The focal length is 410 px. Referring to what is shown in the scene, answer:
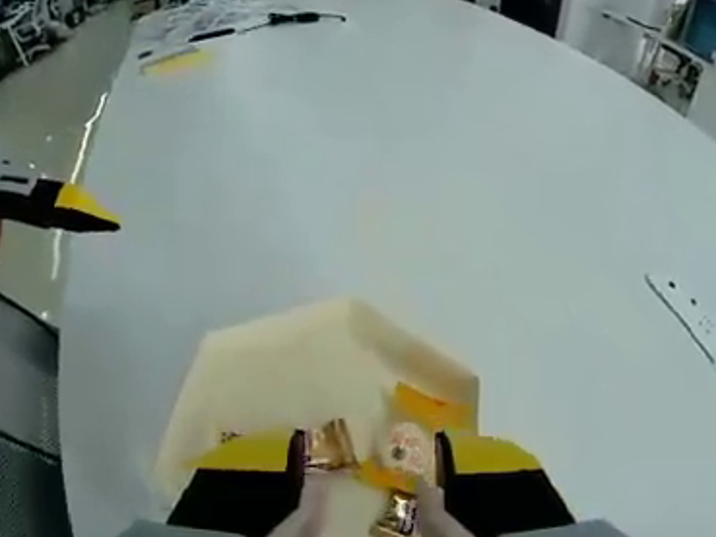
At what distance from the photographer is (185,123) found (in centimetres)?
55.0

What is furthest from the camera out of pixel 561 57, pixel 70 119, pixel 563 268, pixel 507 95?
pixel 70 119

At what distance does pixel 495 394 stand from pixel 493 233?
0.583ft

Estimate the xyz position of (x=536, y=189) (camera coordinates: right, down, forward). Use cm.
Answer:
(21.5, -9.5, 45.4)

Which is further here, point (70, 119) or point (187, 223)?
point (70, 119)

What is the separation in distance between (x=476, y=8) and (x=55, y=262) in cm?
202.9

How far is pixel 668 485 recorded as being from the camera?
21.6 centimetres

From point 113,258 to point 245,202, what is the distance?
6.11 inches

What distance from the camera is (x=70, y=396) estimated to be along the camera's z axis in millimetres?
265

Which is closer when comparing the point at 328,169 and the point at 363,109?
the point at 328,169

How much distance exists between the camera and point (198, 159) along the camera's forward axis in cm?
48.0

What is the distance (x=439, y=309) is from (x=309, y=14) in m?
0.944

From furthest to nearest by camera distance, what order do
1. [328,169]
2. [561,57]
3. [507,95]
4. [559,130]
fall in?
[561,57] > [507,95] > [559,130] > [328,169]

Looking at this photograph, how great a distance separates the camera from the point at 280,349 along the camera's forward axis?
0.298m

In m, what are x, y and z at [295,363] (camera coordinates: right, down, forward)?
(-0.046, 0.071, 0.296)

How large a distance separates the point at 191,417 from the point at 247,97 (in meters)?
0.519

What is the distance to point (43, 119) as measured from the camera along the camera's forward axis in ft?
7.816

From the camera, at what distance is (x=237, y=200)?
42.6cm

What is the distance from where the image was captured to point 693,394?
266 millimetres

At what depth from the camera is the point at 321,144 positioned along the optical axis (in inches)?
19.78

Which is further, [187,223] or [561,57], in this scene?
[561,57]

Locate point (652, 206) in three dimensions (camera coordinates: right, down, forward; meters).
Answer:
(0.398, -0.081, 0.445)

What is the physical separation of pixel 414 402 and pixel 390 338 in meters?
0.051
